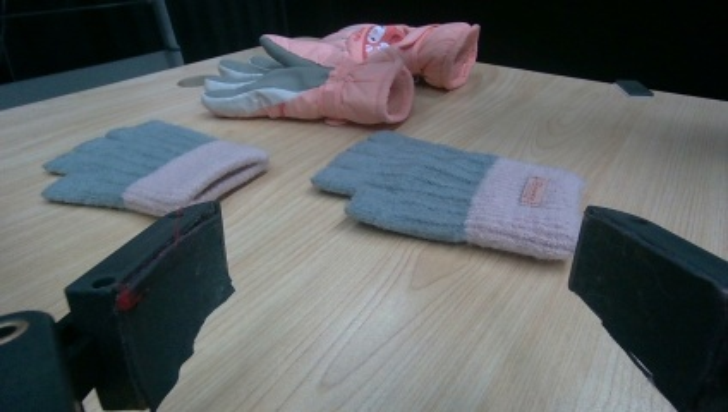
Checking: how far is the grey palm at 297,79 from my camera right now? Depth: 322 millimeters.
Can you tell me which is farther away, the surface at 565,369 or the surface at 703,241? The surface at 703,241 is more distant.
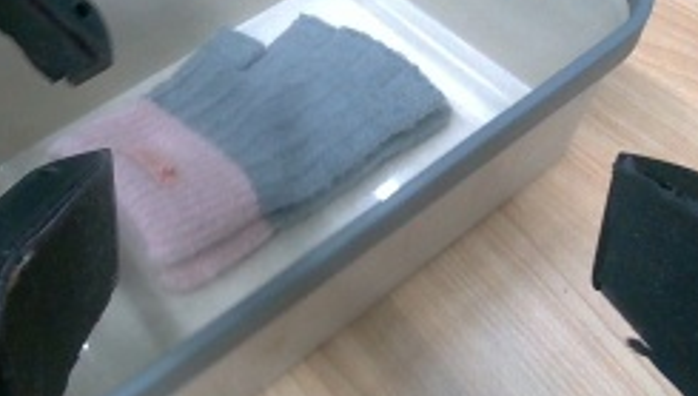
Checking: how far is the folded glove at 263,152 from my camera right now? Depth: 261 millimeters.
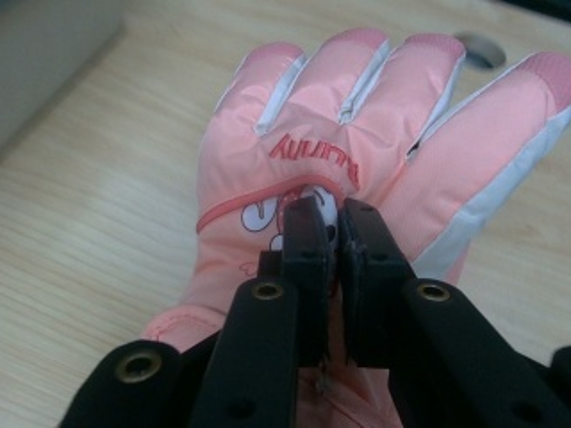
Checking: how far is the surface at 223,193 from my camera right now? Depth: 159 millimeters.
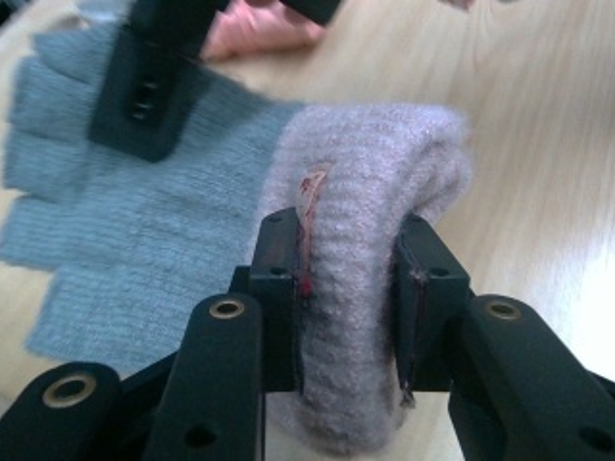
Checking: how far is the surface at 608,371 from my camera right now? Depth: 158 millimeters.
